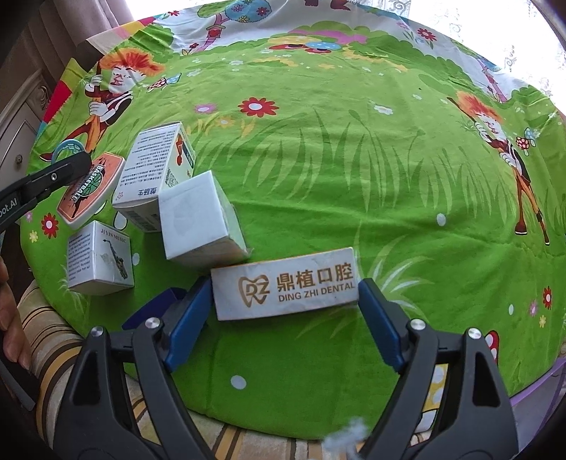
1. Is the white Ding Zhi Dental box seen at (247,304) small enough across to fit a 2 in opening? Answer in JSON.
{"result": true}
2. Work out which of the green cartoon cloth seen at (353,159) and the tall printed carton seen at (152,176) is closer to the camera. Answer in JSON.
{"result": "tall printed carton"}
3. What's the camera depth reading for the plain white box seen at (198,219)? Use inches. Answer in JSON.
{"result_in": 3.8}
